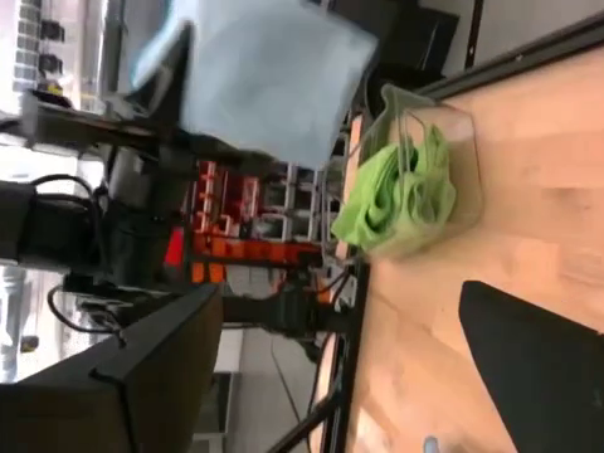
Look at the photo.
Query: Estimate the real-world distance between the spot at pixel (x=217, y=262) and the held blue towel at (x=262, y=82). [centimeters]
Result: ~251.6 centimeters.
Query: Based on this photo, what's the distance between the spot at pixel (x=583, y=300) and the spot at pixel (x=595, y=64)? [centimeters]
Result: ~19.0 centimeters.
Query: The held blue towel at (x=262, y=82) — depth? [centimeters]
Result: ~27.7 centimeters.
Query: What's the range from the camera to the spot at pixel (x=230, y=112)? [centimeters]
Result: ~28.4 centimeters.
